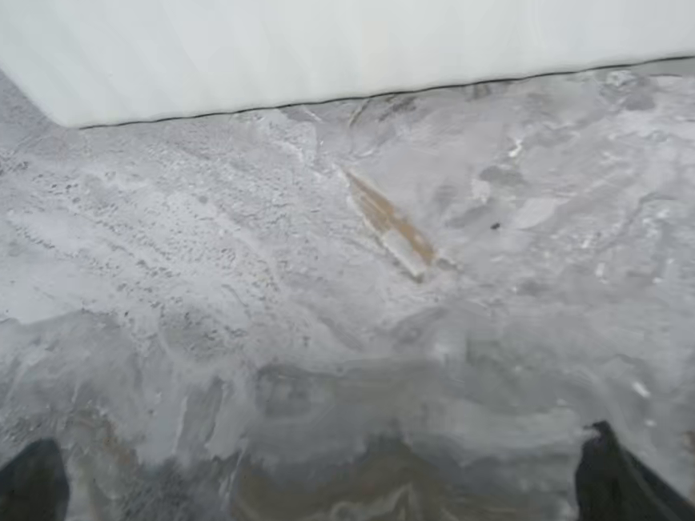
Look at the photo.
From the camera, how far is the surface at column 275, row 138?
~22.5 cm.
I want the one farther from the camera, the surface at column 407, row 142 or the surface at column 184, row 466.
The surface at column 407, row 142.
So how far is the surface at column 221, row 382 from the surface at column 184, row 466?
~2.5 cm.
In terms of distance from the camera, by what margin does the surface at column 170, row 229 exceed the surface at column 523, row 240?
~3.8 cm.
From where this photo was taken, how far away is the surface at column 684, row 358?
~15.4 cm.
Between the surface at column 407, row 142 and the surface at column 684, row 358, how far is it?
~10.8 cm.
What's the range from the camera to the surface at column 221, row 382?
~18.3 cm.
